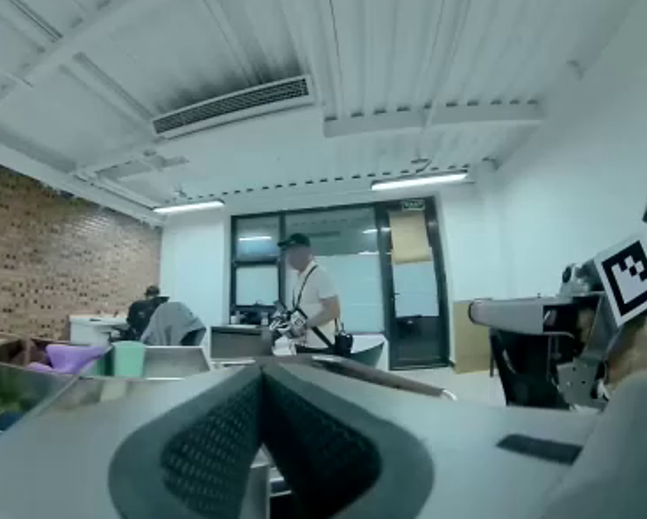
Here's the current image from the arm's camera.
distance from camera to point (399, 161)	4.2 metres
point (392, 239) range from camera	5.0 metres
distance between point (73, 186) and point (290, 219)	4.2 metres
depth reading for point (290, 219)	5.4 metres
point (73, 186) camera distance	3.2 metres
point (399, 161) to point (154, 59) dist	3.7 metres
